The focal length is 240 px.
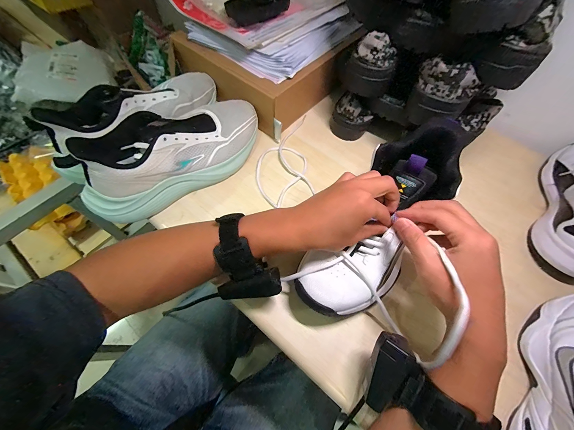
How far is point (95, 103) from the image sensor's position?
345mm

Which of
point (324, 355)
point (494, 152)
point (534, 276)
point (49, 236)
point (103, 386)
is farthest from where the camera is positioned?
point (49, 236)

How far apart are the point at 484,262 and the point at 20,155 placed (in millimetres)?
1081

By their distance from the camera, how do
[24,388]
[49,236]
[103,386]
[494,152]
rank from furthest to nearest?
[49,236] → [494,152] → [103,386] → [24,388]

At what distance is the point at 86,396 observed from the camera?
41.1 cm

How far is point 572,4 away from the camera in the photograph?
409mm

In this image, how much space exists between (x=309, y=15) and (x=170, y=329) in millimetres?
663

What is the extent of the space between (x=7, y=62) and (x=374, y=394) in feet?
4.950

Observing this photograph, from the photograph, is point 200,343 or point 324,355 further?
point 200,343

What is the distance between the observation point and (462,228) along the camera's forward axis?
0.223 meters

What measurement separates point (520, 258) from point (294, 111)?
0.448 m

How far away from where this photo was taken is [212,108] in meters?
0.396

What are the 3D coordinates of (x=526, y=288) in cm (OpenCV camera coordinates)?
(34.6, 10.7, 35.0)

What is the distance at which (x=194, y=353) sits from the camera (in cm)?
47.3

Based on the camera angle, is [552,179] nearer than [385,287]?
No

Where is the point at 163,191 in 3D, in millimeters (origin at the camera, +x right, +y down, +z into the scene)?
(-177, -34, 346)

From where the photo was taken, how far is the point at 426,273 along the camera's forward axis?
22.8 cm

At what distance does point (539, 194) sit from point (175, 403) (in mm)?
748

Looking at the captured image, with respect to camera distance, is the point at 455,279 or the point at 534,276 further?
the point at 534,276

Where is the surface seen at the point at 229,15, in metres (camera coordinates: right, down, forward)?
(-0.099, -0.343, 0.417)

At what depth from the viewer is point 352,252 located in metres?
0.292

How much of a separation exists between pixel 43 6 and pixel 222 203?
1072 millimetres

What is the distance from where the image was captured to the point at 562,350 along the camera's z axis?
26.7 centimetres
